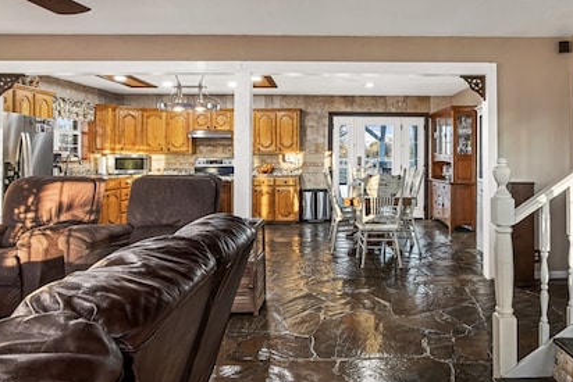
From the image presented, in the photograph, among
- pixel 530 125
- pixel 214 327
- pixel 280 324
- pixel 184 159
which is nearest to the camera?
pixel 214 327

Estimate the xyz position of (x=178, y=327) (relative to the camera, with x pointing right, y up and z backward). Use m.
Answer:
(-0.29, -0.37, -1.31)

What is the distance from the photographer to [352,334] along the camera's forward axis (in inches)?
123

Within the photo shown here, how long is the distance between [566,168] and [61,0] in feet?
14.1

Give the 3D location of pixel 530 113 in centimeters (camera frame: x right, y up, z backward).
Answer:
(241, 76, -413)

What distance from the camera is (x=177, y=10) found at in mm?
3743

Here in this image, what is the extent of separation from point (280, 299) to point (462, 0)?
111 inches

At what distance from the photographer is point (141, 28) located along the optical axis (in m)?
4.32

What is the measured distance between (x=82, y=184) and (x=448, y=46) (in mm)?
3521

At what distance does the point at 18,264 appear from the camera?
3.47 meters

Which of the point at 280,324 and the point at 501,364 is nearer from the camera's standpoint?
the point at 501,364

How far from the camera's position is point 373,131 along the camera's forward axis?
8.48 metres

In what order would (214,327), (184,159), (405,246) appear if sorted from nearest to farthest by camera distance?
(214,327), (405,246), (184,159)

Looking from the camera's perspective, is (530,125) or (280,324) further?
(530,125)

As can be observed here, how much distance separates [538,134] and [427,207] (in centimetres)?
428

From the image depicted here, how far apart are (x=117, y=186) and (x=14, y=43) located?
9.97ft

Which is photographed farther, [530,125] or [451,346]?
[530,125]

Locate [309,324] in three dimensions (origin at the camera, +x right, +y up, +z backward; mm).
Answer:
(182, -963, -3338)

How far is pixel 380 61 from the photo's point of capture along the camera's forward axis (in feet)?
14.0

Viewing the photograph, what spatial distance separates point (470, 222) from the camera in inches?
268

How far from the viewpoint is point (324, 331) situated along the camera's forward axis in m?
3.20

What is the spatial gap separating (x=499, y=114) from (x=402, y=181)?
1.23 m

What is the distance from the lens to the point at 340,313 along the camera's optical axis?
3.52m
